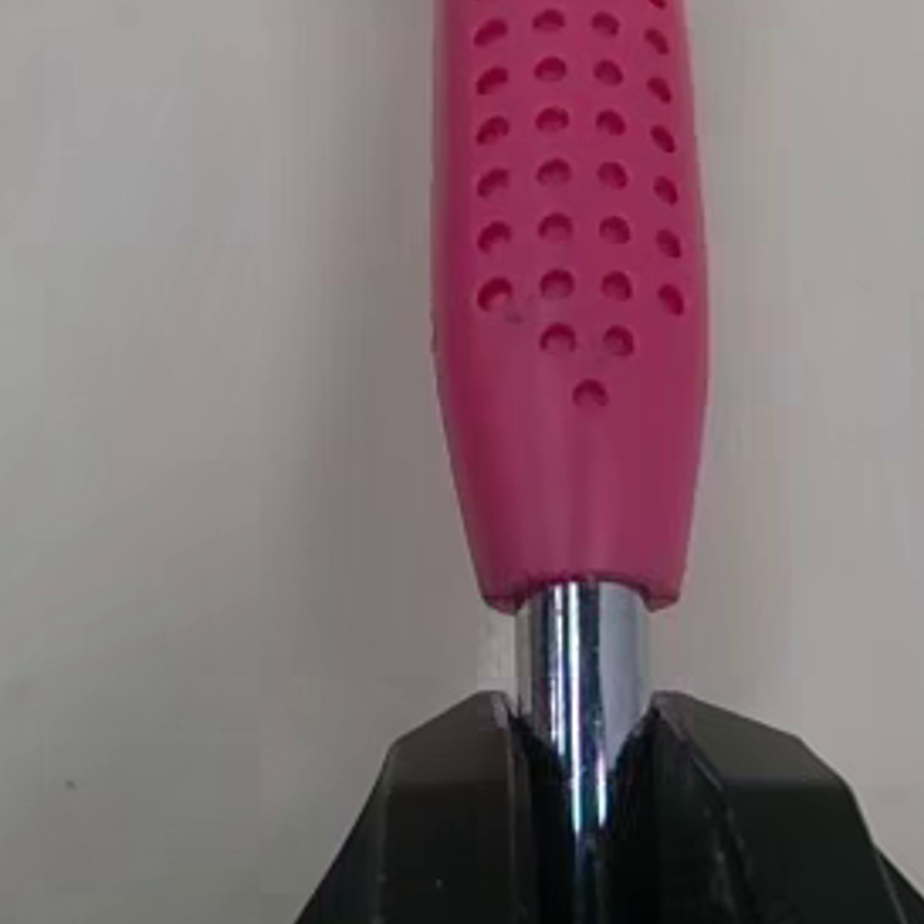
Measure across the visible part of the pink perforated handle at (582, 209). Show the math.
Real size ≈ 2.0 cm
Endpoints: (438, 209), (698, 209)
Size in the image = 698 - 438 = 260 px
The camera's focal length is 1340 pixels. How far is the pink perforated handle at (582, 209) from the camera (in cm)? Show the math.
Distance from the camera = focal length × real size / size in the image = 1340 × 2.0 / 260 = 10.3 cm
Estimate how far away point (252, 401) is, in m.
0.15
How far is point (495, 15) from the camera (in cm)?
10.5
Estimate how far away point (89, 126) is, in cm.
15.4
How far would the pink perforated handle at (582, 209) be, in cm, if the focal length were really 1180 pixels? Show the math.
Distance from the camera = focal length × real size / size in the image = 1180 × 2.0 / 260 = 9.1 cm
